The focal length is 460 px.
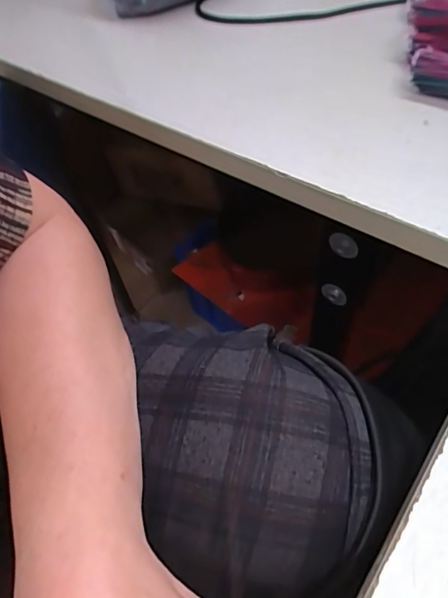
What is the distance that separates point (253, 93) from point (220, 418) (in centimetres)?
53.1

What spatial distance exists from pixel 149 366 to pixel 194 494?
0.260ft

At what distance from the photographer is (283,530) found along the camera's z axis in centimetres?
22.2

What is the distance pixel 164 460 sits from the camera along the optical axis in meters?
0.24

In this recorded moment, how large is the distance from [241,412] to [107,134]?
101.2cm

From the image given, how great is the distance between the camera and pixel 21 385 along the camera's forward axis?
237 mm

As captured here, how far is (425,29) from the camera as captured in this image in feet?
1.40

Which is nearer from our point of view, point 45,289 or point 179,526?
point 179,526

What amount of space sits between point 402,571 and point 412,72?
1.287 ft

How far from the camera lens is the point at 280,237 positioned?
100.5 centimetres

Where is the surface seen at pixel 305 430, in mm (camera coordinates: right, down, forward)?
(40, 64, 229)

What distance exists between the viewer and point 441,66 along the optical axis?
385 mm

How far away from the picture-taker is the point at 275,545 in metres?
0.22

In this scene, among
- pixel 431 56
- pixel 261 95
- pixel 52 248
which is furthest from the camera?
pixel 261 95

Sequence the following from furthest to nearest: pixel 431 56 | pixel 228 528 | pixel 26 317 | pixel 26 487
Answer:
1. pixel 431 56
2. pixel 26 317
3. pixel 228 528
4. pixel 26 487

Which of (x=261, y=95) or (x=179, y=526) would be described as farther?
(x=261, y=95)

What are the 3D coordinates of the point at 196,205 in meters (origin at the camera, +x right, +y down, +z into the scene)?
(-0.067, -0.231, 1.115)

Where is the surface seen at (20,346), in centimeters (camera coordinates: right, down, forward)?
(-11.0, 2.5, 24.8)

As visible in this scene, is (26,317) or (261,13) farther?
(261,13)

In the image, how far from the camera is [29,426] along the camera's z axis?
0.725 ft

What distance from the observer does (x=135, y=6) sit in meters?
0.56

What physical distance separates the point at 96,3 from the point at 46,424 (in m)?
0.60

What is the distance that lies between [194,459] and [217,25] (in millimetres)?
527
